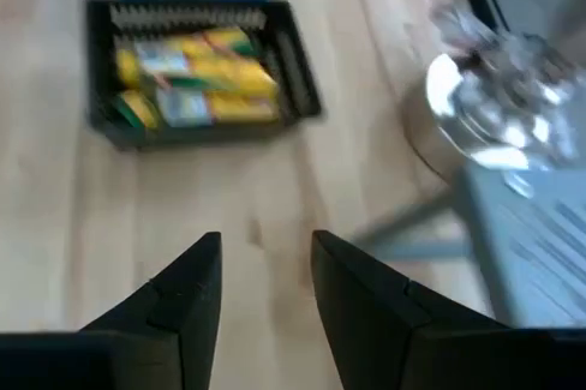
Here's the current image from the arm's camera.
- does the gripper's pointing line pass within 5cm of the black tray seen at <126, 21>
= No.
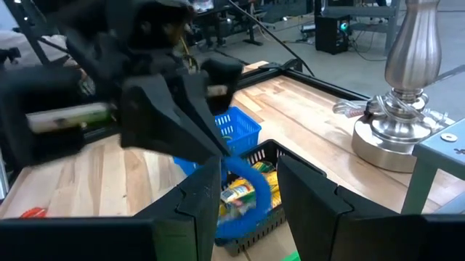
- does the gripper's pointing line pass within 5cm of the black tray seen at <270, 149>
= No.
